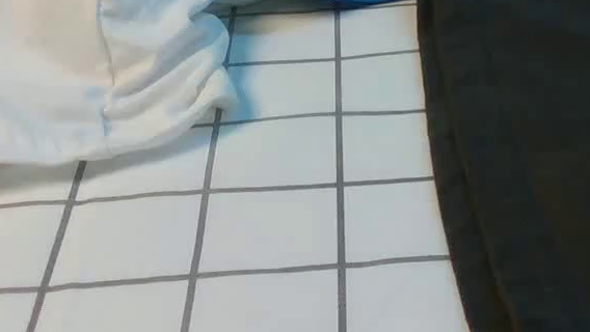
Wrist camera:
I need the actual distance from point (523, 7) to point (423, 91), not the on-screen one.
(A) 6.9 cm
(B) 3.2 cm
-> (A)
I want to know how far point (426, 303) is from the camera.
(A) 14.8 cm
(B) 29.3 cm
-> (B)
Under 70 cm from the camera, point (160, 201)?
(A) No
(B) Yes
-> (B)
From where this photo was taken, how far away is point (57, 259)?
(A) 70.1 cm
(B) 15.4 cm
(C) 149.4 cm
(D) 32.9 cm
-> (D)
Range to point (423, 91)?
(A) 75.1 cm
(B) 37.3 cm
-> (B)
